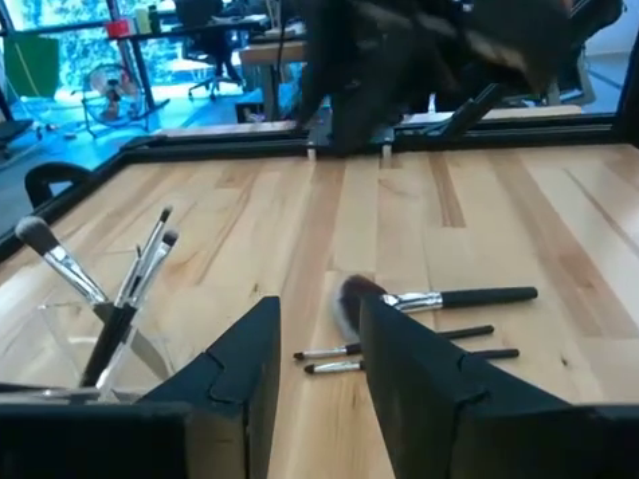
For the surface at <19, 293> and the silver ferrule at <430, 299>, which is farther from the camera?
It's the surface at <19, 293>.

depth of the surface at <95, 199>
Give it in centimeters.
Looks like 59.7 cm.

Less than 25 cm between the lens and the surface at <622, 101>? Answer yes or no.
No

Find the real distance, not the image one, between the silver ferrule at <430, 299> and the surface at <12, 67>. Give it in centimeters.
Estimated: 486.9 cm.

